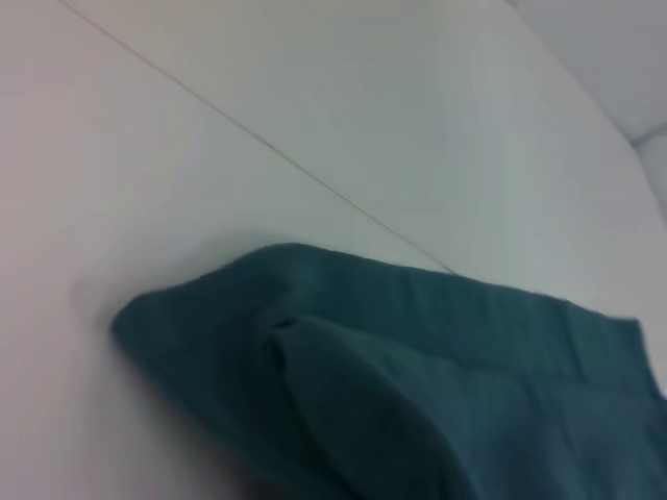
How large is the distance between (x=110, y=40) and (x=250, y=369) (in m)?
0.146

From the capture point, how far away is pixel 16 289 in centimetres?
18.2

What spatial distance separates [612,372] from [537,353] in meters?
0.101

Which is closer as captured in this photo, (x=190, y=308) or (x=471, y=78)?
(x=190, y=308)

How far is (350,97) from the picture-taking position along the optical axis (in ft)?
1.281

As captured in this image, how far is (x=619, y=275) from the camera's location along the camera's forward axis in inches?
24.65

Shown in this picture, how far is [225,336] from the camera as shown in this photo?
222mm

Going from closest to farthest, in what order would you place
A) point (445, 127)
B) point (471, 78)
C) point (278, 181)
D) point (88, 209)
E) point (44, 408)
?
1. point (44, 408)
2. point (88, 209)
3. point (278, 181)
4. point (445, 127)
5. point (471, 78)

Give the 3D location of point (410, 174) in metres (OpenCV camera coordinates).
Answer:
(0.053, -0.050, 0.400)

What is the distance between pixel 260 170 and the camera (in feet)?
0.951

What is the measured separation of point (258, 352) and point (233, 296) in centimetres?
2.3

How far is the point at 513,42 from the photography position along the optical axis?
30.29 inches

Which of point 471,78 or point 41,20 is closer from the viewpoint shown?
point 41,20

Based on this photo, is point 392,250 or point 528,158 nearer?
point 392,250

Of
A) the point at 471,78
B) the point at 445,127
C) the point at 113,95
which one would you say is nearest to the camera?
the point at 113,95

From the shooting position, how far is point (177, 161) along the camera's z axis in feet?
0.833

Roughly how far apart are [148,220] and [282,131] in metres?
0.111

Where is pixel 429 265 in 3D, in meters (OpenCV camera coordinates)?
(0.059, 0.006, 0.360)

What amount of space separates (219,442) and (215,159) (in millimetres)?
121

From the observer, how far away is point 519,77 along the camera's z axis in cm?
71.3

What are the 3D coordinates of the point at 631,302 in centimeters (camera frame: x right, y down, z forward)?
(28.9, 4.6, 60.8)

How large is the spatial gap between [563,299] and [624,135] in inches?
25.12

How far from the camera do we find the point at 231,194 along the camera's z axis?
268 millimetres
